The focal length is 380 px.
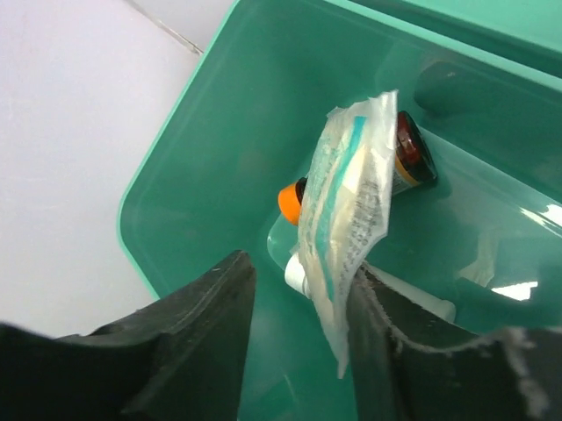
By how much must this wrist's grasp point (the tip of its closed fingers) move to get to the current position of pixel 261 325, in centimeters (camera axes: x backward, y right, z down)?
(-6.8, -1.7, 4.8)

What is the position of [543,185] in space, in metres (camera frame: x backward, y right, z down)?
(-0.186, 0.135, -0.013)

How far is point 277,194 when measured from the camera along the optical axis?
29.2cm

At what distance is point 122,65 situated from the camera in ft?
1.104

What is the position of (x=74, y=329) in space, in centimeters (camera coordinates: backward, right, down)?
(-26.2, -13.7, 7.9)

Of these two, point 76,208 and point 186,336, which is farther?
point 76,208

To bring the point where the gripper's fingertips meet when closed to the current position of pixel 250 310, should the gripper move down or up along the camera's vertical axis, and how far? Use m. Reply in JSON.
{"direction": "down", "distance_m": 0.020}

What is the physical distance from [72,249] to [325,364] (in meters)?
0.189

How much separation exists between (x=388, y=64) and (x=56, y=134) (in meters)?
0.233

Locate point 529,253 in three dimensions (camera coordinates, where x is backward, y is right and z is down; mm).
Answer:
(-198, 136, 24)

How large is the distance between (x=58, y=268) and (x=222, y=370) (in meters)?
0.203

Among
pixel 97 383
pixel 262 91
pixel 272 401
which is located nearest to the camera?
pixel 97 383

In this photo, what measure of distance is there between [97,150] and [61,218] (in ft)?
0.203

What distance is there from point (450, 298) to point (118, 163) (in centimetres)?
26.6

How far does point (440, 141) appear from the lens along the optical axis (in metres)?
0.236

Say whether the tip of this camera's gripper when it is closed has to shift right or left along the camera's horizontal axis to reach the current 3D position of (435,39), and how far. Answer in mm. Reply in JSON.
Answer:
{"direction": "right", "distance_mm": 45}

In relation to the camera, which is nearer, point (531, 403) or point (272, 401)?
point (531, 403)

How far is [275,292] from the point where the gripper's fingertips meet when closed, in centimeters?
11.8

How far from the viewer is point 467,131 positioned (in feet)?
0.628

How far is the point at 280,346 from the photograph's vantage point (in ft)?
0.685

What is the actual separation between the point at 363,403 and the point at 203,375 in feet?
0.142

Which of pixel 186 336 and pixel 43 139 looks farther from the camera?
pixel 43 139

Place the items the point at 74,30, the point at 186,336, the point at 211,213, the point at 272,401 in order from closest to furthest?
the point at 186,336, the point at 272,401, the point at 211,213, the point at 74,30

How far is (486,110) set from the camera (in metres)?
0.148

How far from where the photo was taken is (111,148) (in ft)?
1.029

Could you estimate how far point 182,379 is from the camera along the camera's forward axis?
75 millimetres

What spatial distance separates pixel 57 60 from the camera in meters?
0.290
